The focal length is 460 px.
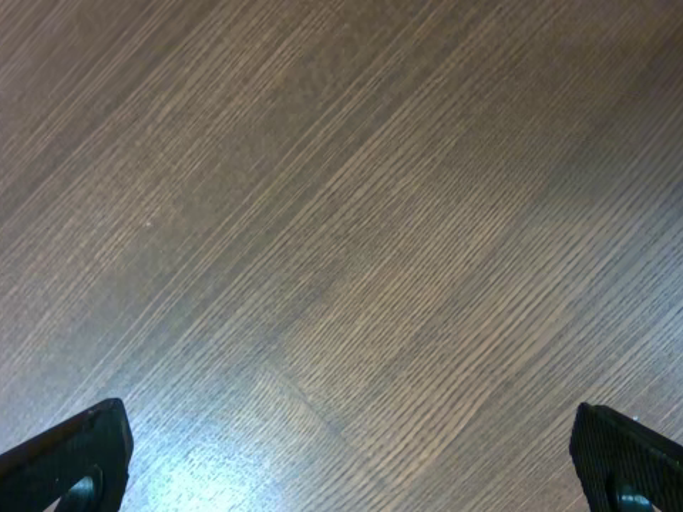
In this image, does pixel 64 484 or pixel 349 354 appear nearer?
pixel 64 484

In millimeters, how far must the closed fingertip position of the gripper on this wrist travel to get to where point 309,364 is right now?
161

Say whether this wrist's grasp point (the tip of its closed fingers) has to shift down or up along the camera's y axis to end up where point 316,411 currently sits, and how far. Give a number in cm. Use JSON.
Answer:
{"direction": "down", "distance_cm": 5.0}

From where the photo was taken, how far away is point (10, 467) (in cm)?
6.6

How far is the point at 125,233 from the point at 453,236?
18.7cm

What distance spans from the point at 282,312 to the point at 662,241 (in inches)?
8.02

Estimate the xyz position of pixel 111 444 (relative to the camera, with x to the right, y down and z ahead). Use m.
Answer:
(-0.043, 0.036, 0.089)

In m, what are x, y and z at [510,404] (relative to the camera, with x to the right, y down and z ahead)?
(0.088, 0.077, 0.236)

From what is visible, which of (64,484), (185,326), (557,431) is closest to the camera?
(64,484)

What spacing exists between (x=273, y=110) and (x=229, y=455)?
195 mm

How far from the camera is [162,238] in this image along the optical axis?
270 millimetres

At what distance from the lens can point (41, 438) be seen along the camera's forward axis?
7.4 centimetres

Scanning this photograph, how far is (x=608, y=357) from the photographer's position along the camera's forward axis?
230 mm

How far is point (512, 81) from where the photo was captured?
0.804 ft

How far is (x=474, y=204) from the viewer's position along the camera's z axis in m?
0.245

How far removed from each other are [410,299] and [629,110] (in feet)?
0.503

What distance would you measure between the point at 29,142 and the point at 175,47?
107mm

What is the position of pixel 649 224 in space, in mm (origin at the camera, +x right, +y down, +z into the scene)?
(160, -17, 231)

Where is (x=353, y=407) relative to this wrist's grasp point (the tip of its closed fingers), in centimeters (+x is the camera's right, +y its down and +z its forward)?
(0.2, 4.7, 15.3)

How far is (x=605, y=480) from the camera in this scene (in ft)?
0.269

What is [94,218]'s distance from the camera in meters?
0.277

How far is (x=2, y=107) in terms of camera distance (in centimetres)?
29.0

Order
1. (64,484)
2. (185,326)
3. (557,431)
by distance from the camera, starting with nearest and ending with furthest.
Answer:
1. (64,484)
2. (557,431)
3. (185,326)

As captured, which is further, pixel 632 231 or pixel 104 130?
pixel 104 130

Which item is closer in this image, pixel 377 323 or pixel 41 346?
pixel 377 323

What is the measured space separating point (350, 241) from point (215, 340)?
0.094 metres

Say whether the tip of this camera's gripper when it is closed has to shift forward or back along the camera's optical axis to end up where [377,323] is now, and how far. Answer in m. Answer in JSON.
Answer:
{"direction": "forward", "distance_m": 0.154}
